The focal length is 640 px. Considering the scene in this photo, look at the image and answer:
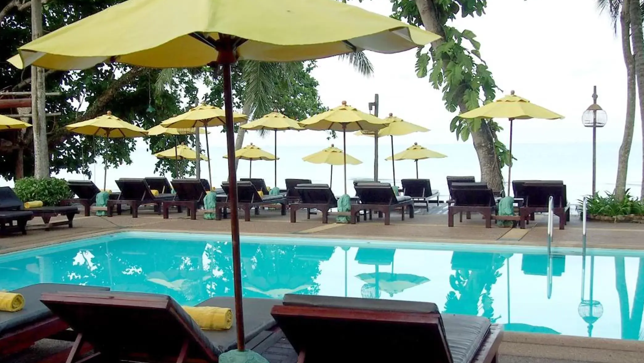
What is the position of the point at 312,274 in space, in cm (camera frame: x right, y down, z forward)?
(-12, 126, 865)

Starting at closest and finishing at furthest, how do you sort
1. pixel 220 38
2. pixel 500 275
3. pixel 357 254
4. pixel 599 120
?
pixel 220 38 → pixel 500 275 → pixel 357 254 → pixel 599 120

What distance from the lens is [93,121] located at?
15.7 m

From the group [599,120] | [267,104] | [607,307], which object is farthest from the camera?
[267,104]

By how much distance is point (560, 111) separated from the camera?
1362 cm

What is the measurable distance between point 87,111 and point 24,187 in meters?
7.43

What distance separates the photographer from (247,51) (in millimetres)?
3881

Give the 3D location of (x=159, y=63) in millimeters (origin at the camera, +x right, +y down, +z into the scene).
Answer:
(-951, -692, 3795)

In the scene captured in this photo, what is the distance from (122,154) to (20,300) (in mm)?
21047

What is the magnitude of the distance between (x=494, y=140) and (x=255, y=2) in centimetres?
1332

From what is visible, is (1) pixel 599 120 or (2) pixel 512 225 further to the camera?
(1) pixel 599 120

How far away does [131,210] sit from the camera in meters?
15.1

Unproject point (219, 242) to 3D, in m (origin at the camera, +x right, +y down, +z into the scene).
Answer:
(-1.80, 1.07, 11.25)

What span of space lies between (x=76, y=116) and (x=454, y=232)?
600 inches

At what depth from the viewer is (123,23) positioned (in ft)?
8.56

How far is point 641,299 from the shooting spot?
6881mm

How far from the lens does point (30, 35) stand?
71.3 feet

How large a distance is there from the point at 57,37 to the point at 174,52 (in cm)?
104

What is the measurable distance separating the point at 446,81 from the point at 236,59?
1094cm

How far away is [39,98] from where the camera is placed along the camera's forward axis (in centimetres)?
1570

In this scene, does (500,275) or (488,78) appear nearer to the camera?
(500,275)

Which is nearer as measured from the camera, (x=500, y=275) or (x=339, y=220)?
(x=500, y=275)

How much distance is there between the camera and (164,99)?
72.9 ft
